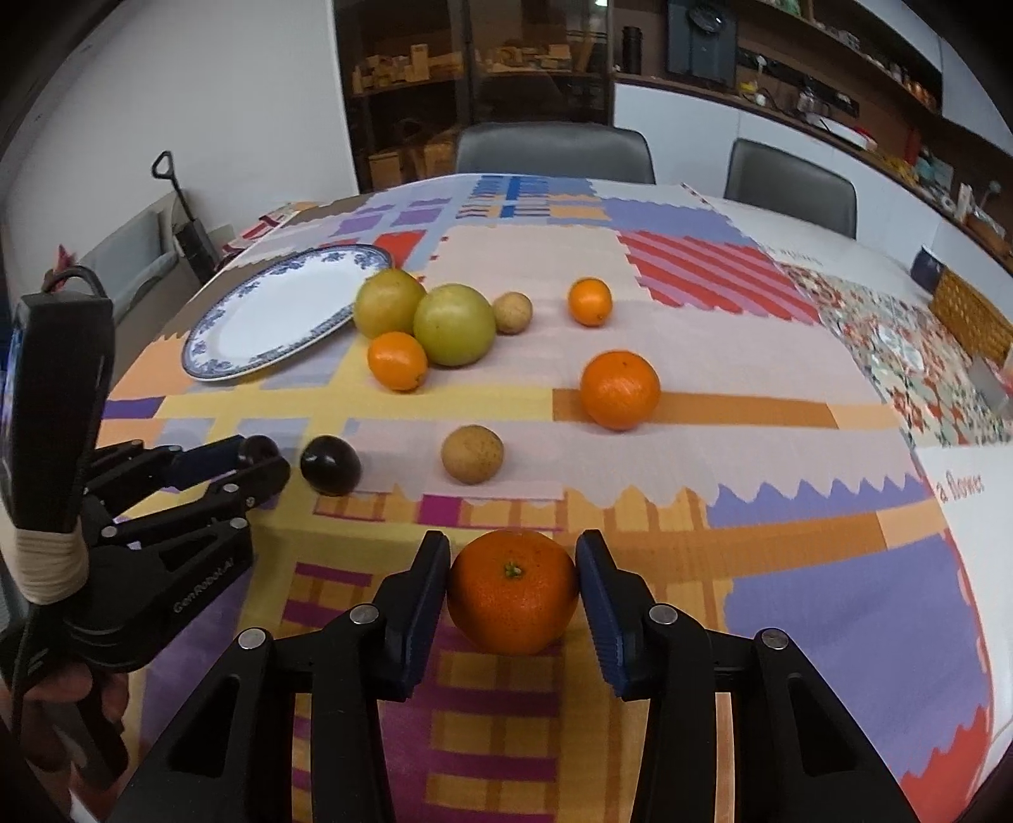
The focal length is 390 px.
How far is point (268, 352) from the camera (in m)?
0.244
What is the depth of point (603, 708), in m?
0.113
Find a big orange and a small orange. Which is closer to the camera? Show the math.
Big orange: pixel (513, 591), depth ≈ 9.9 cm
Small orange: pixel (589, 302), depth ≈ 24.0 cm
Comparison: 9.9 < 24.0
Answer: big orange
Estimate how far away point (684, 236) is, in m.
0.385
